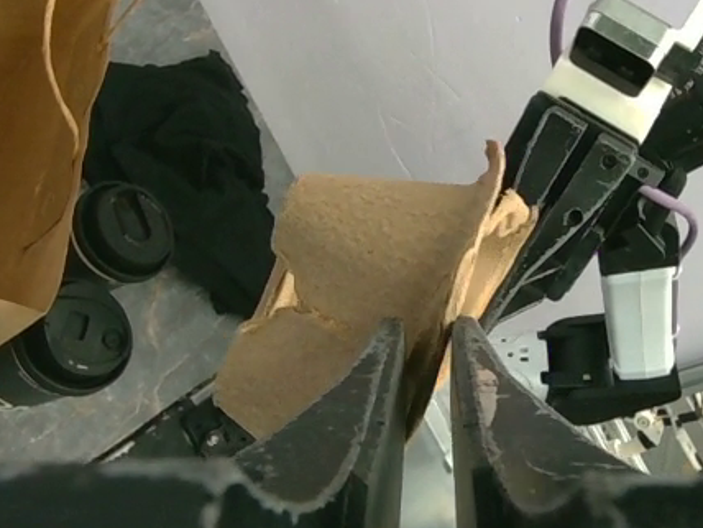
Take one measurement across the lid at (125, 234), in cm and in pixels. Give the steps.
Real size ≈ 7.9 cm
Opposite edges: (125, 183), (125, 275)
Size in the image = 275 - 183 = 92 px
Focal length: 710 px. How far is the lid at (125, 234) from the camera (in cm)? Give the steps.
Depth = focal length · real size / size in the image = 710 · 7.9 / 92 = 61.0 cm
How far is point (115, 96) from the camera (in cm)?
73.3
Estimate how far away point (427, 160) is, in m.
0.953
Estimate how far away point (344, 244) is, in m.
0.163
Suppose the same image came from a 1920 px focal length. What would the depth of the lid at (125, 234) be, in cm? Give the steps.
Depth = focal length · real size / size in the image = 1920 · 7.9 / 92 = 164.9 cm
